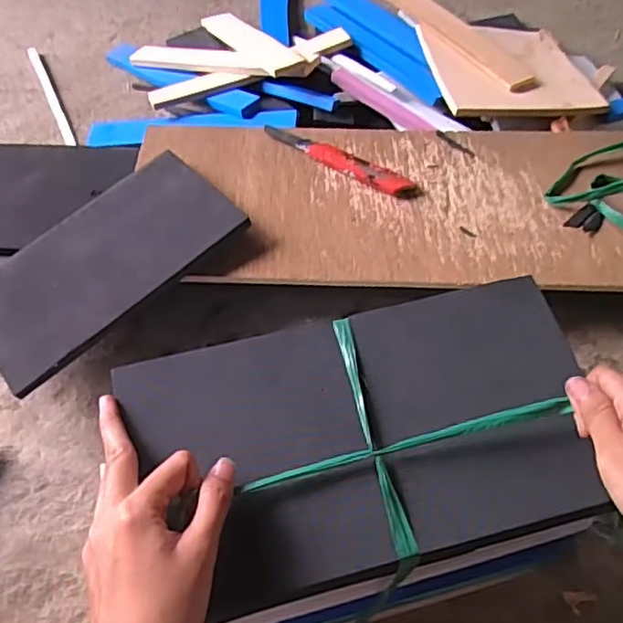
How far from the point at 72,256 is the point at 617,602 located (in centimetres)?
61.6

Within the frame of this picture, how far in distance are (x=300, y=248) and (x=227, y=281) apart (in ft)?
0.289

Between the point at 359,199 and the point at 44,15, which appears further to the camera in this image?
the point at 44,15

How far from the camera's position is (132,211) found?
67.9cm

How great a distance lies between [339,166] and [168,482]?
0.490 meters

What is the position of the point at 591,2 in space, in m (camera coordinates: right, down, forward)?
(0.453, -0.500, 1.004)

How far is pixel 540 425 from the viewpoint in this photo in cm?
35.4

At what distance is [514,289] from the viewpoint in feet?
1.352

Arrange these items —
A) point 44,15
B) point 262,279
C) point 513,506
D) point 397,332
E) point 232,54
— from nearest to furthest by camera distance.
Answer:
point 513,506, point 397,332, point 262,279, point 232,54, point 44,15

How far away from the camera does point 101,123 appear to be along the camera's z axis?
0.851 metres

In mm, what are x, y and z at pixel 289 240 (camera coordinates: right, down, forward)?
(-24, -77, 672)

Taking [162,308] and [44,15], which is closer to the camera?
[162,308]

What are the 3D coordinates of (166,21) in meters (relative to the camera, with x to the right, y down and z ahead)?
(-0.235, -0.471, 1.007)

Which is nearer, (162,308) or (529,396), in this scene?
(529,396)

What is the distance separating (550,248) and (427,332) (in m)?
0.326

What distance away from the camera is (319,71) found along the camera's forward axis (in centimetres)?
82.5

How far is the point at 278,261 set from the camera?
2.159ft

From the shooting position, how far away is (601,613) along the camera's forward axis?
0.538m

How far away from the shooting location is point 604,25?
3.174 feet

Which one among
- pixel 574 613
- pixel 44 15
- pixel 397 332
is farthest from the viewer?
pixel 44 15

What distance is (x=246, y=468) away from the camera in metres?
0.360

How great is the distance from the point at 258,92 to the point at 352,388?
58.7cm

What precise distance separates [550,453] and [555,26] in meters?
0.861
